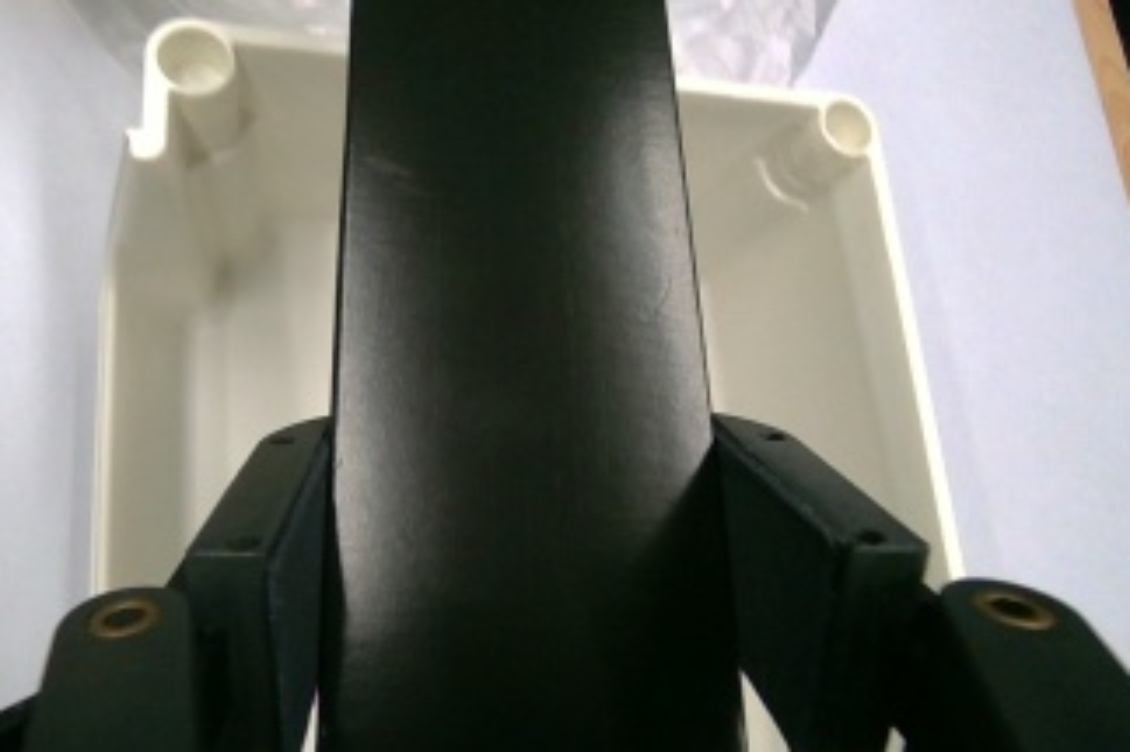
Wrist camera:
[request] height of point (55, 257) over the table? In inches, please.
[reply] It's 0.0 inches up.
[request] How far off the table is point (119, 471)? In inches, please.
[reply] It's 0.9 inches up.
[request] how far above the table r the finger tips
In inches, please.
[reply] The tips are 5.2 inches up.
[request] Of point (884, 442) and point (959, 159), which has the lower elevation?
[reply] Point (959, 159) is lower.
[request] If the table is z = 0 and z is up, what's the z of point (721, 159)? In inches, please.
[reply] Its height is 2.2 inches.
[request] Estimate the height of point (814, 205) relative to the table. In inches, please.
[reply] It's 2.4 inches up.
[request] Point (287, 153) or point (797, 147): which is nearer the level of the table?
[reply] Point (287, 153) is lower.
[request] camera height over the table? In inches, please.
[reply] It's 9.4 inches up.
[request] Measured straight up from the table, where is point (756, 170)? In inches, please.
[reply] Its height is 2.2 inches.
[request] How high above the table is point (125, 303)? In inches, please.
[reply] It's 1.0 inches up.
